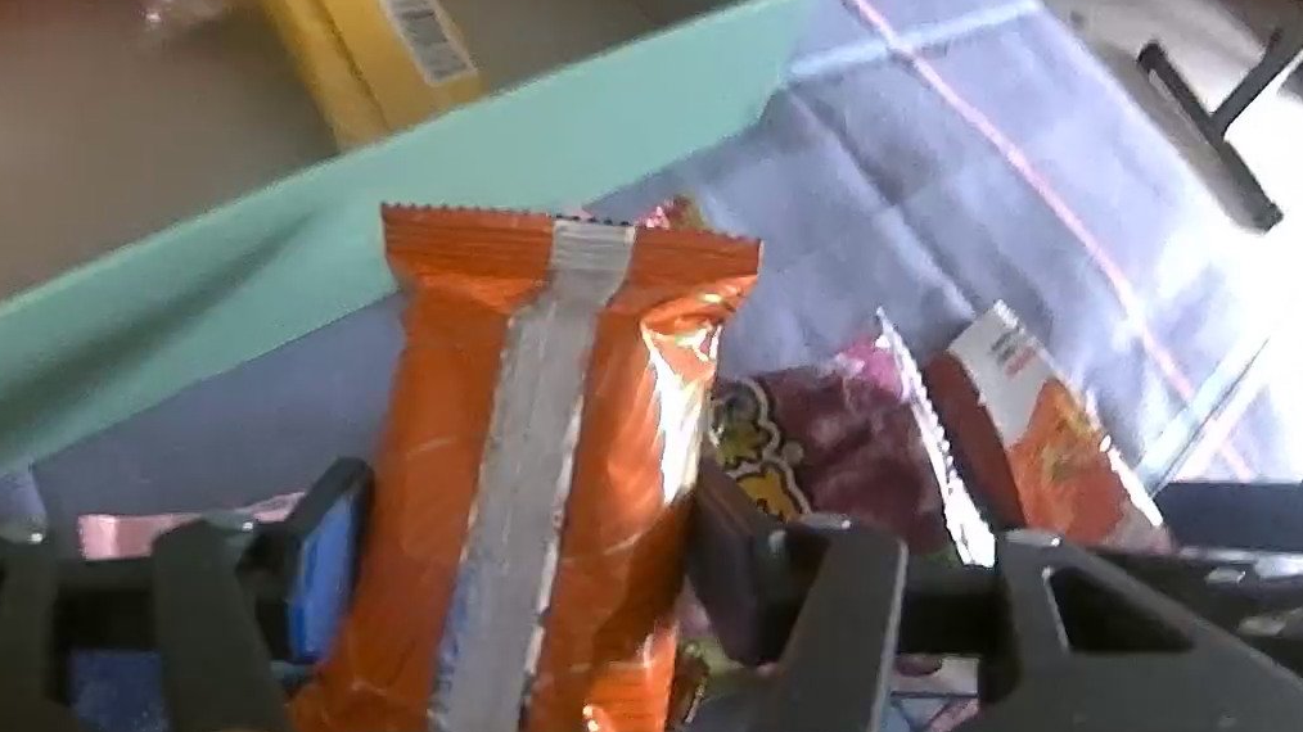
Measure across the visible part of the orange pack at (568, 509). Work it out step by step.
Actual span ≈ 4.1 cm
Endpoints: (376, 474), (684, 531)
Span in the image = √((684 − 376)² + (531 − 474)²) = 313 px
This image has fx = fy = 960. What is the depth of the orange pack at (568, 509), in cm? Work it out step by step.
Distance from the camera = focal length × actual span / span in the image = 960 × 4.1 / 313 = 12.6 cm
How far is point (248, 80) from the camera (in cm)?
25.4
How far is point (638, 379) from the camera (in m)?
0.12
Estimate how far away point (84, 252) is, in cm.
21.6
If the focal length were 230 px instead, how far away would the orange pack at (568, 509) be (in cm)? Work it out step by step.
Distance from the camera = focal length × actual span / span in the image = 230 × 4.1 / 313 = 3.0 cm
